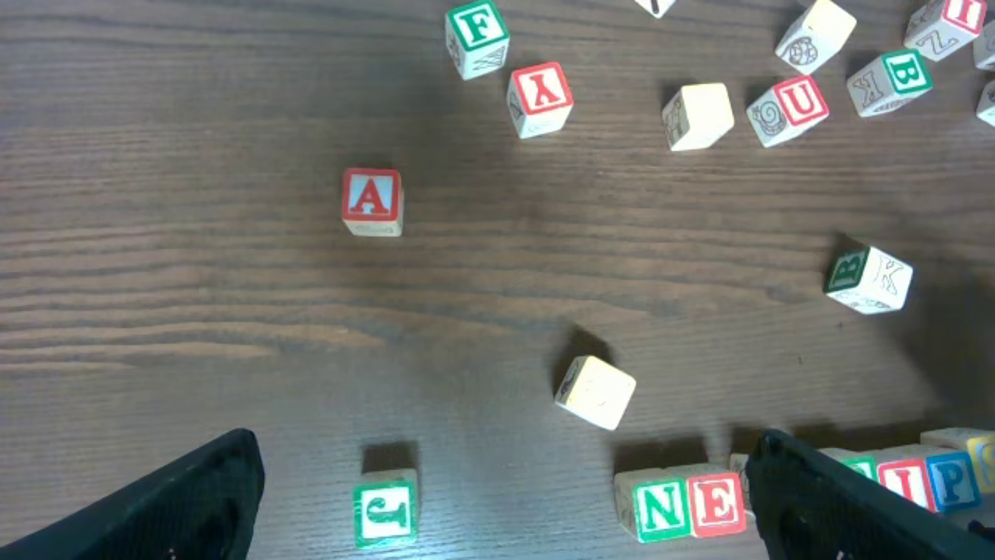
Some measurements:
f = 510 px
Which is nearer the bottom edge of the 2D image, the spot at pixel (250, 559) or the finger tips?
The spot at pixel (250, 559) is nearer the bottom of the 2D image than the finger tips.
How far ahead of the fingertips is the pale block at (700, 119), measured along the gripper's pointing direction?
About 247 mm, forward only.
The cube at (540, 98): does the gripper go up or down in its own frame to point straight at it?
You'd move up.
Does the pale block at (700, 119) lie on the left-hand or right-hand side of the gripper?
I'm going with right.
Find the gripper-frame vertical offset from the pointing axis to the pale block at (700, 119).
Shift 26 mm up.
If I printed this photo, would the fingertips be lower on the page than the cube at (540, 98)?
Yes.
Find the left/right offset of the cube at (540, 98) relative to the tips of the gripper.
It's 23 mm right.
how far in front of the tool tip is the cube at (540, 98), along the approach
The cube at (540, 98): 243 mm.
